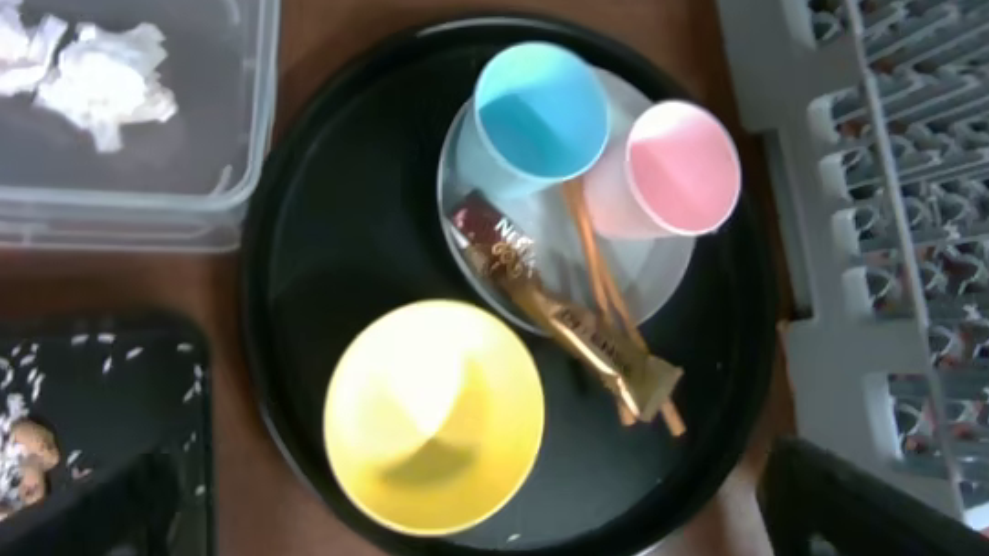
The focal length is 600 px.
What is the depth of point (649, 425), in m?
0.40
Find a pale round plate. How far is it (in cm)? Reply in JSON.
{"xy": [648, 264], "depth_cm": 41.6}
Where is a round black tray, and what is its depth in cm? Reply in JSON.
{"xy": [348, 256], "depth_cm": 35.9}
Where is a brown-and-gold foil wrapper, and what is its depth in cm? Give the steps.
Position in the image: (640, 375)
Opposite edges: (452, 212), (665, 400)
Apparent span = √((665 − 452)² + (400 − 212)²) = 284 px
Physical span ≈ 16.5 cm
Distance = focal length × physical span ÷ apparent span = 600 × 16.5 ÷ 284 = 34.9 cm
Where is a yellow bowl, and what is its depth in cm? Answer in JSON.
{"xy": [436, 395], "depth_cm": 35.9}
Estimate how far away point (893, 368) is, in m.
0.37
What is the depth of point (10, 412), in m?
0.29
